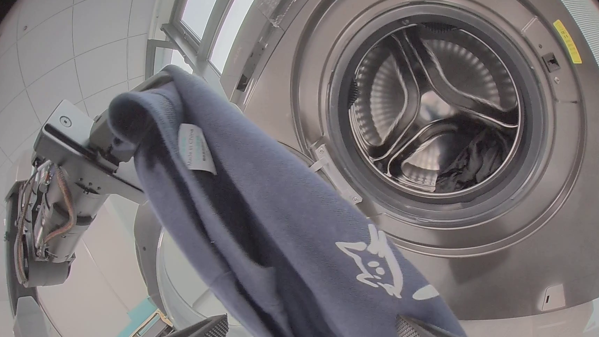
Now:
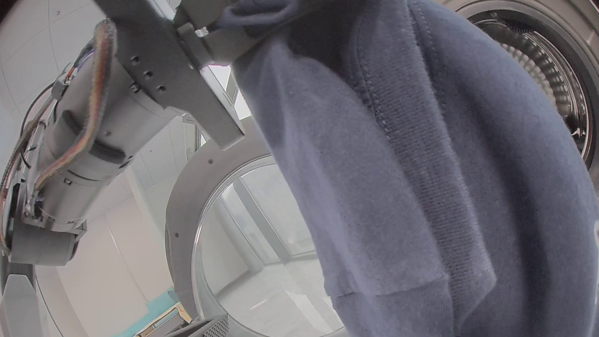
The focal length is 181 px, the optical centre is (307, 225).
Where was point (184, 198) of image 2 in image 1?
[146, 219]
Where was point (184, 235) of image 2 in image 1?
[150, 248]
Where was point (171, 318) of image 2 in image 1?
[153, 324]
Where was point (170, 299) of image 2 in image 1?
[151, 306]
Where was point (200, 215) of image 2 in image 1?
[160, 231]
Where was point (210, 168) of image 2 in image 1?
hidden
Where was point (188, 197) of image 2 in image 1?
[149, 218]
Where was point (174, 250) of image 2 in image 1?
[144, 261]
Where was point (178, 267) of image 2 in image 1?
[149, 274]
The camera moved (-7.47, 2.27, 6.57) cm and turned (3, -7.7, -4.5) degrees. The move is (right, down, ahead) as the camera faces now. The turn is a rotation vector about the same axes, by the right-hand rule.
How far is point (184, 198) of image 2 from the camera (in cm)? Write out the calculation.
In image 1: (146, 219)
Lens distortion: too large to triangulate
Depth by eye ≈ 24.8 cm
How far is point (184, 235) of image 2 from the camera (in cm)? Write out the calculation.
In image 1: (150, 248)
Lens distortion: too large to triangulate
Depth by eye ≈ 25.3 cm
